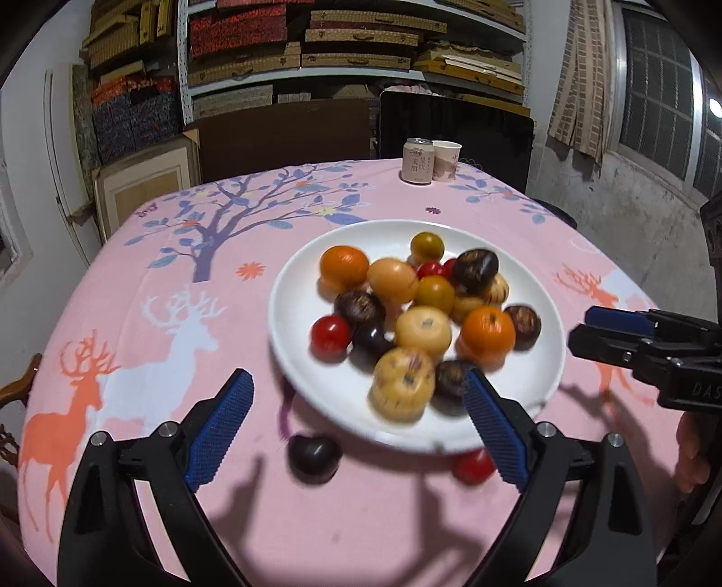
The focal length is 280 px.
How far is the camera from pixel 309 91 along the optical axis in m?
1.075

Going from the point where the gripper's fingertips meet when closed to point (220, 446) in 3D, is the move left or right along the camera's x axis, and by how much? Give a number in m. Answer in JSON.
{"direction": "left", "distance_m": 0.047}

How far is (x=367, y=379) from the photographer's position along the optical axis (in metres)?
0.196

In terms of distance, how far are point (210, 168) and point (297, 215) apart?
1039mm

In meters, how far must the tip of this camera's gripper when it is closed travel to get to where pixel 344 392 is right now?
0.063

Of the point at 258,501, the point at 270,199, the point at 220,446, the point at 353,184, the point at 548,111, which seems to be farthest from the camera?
the point at 548,111

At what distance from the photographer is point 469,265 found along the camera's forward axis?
0.725 feet

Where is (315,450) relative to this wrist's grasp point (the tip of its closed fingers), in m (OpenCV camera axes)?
(-0.023, 0.052, 0.009)

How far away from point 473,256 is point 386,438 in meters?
0.167

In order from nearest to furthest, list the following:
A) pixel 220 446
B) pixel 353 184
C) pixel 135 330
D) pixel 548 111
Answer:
1. pixel 220 446
2. pixel 135 330
3. pixel 353 184
4. pixel 548 111

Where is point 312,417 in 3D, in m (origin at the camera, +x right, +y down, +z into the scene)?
(-0.031, 0.084, 0.180)

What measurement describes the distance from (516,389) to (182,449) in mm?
217

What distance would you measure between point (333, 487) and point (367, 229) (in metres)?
0.258

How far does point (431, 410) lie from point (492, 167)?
5.344ft

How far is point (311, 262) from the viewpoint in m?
0.267

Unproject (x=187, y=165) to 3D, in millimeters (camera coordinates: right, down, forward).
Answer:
(-789, -616, 1007)

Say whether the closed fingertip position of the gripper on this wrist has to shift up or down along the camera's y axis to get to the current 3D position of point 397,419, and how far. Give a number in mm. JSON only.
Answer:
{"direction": "down", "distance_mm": 42}

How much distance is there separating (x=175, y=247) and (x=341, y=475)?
1.206 ft

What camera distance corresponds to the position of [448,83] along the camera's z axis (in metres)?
1.102

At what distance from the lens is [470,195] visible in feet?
1.624

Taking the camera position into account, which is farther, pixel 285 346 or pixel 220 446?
pixel 285 346

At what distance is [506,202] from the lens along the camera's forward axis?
47.4cm

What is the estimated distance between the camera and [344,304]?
22.0cm

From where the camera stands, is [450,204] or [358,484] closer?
[358,484]

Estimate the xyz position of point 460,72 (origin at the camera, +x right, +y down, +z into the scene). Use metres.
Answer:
(0.541, -1.168, 1.010)

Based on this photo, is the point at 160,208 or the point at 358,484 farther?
the point at 160,208

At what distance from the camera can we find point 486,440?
0.083 metres
